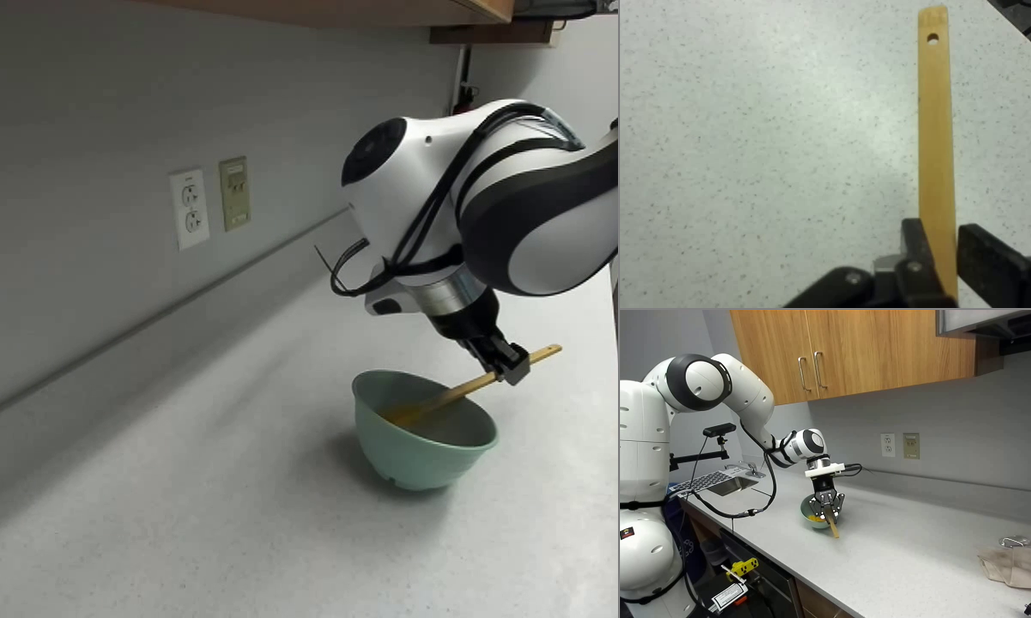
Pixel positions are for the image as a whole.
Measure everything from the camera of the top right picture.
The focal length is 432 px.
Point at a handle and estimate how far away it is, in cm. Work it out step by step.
Position in the image: (936, 127)
Endpoints: (919, 154), (953, 153)
Size in the image = sqrt((953 - 919)^2 + (154 - 153)^2) = 34 px
Actual size ≈ 1.3 cm
Depth = focal length * actual size / size in the image = 432 * 1.3 / 34 = 16.5 cm
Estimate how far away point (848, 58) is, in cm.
29.1
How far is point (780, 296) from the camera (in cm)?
24.5
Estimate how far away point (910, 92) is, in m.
0.284
